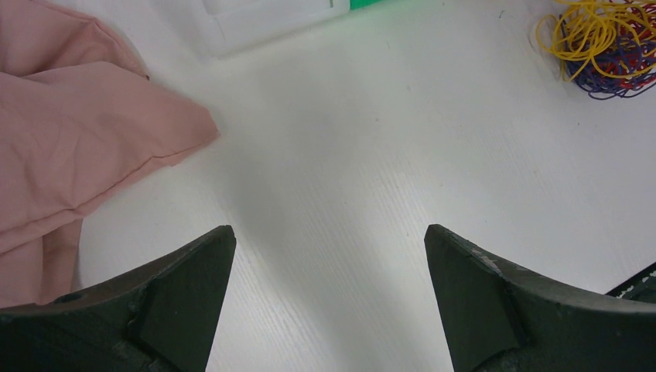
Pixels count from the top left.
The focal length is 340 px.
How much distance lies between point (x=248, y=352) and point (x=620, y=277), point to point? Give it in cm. 38.5 centimetres
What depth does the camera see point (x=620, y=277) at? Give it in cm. 34.9 centimetres
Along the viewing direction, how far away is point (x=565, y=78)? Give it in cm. 33.6 centimetres
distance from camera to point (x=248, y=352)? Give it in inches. 11.5 inches
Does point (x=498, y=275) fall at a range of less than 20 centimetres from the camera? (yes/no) Yes
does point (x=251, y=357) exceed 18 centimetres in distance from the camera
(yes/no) Yes
